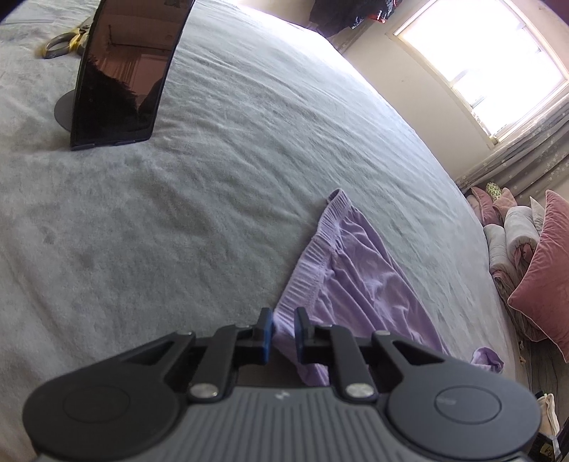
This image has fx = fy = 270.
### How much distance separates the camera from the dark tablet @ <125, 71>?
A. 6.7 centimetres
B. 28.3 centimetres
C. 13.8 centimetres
C. 13.8 centimetres

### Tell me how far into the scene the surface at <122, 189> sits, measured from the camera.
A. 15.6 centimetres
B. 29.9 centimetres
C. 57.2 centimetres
A. 15.6 centimetres

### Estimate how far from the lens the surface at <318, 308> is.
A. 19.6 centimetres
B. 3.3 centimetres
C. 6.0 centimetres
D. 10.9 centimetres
A. 19.6 centimetres

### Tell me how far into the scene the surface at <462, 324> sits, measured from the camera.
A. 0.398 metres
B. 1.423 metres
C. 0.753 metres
A. 0.398 metres

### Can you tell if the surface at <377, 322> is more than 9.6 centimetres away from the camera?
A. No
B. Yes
B. Yes

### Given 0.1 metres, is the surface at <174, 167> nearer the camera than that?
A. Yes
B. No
B. No

